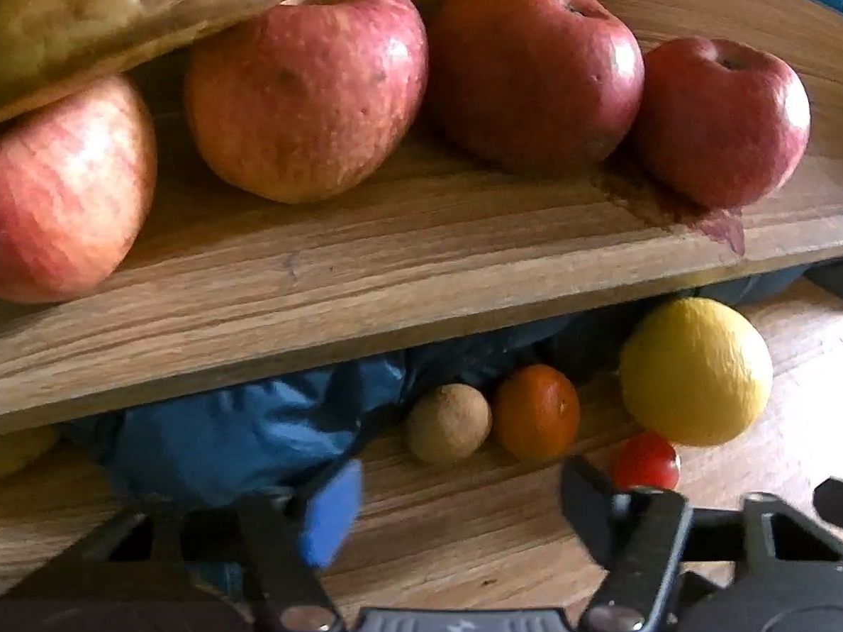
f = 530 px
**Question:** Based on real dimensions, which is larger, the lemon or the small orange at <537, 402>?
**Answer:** lemon

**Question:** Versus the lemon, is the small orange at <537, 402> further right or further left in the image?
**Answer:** left

